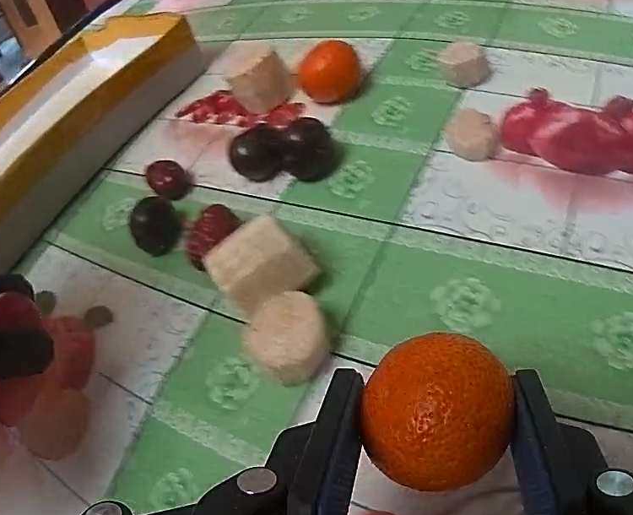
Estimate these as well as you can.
Which is closer to the camera if you compare the spot at pixel 208,28 and the spot at pixel 158,188?
spot at pixel 158,188
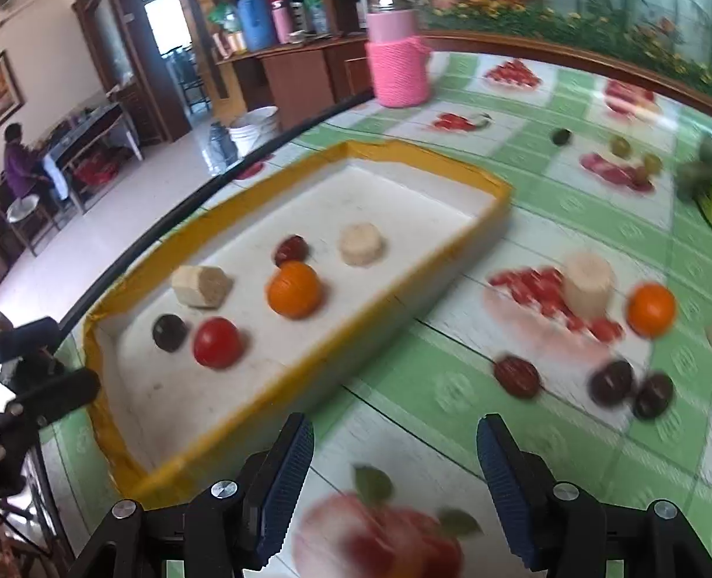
Which is closer to the camera if you compare the spot at pixel 312,126 and the spot at pixel 244,510?
spot at pixel 244,510
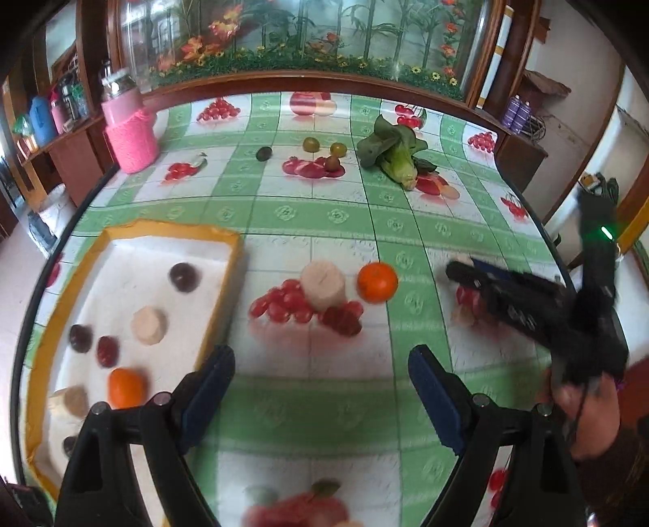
Which is closer to the camera if you compare the spot at pixel 192,337 and the spot at pixel 398,213?
spot at pixel 192,337
